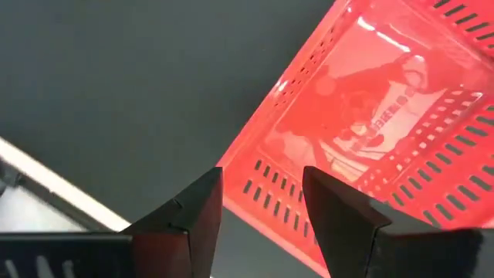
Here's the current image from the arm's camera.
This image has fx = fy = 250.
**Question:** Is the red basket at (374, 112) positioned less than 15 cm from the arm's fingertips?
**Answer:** Yes.

